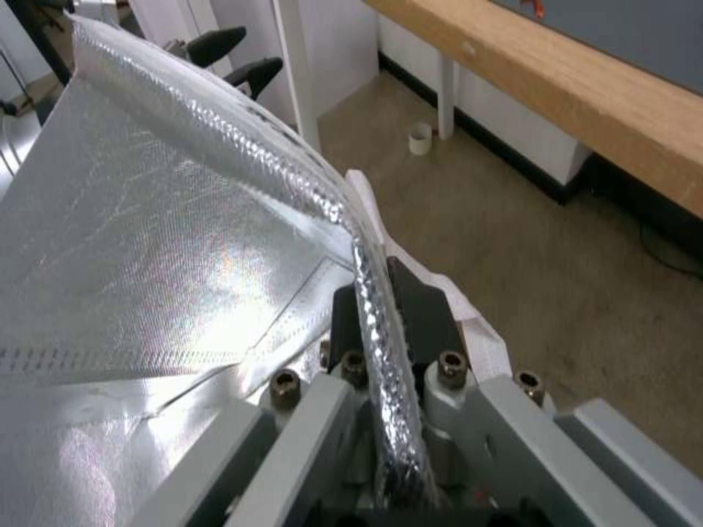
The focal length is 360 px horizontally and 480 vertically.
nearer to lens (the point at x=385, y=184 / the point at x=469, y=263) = point at x=469, y=263
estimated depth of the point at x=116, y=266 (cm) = 17
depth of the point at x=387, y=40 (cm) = 150
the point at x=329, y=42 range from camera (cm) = 138
